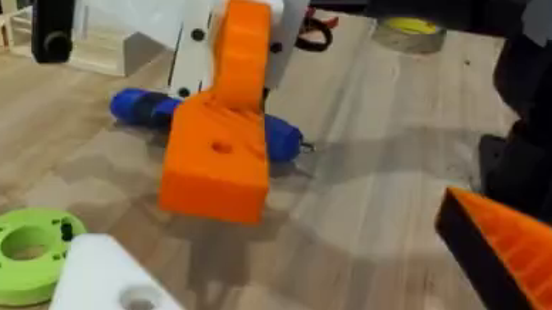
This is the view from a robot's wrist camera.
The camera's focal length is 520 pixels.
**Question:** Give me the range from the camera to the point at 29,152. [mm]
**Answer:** Measured from the camera, the point at 29,152 is 486 millimetres away.

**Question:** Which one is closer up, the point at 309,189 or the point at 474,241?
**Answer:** Depth-wise, of the point at 309,189 and the point at 474,241, the nearer is the point at 474,241.

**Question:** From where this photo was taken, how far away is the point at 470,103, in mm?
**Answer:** The distance between the lens and the point at 470,103 is 692 millimetres.

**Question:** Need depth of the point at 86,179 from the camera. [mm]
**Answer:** The point at 86,179 sits 460 millimetres from the camera.

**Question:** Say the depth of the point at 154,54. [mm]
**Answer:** The point at 154,54 is at a depth of 714 millimetres.

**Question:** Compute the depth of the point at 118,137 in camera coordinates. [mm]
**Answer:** The point at 118,137 lies at roughly 529 millimetres from the camera.

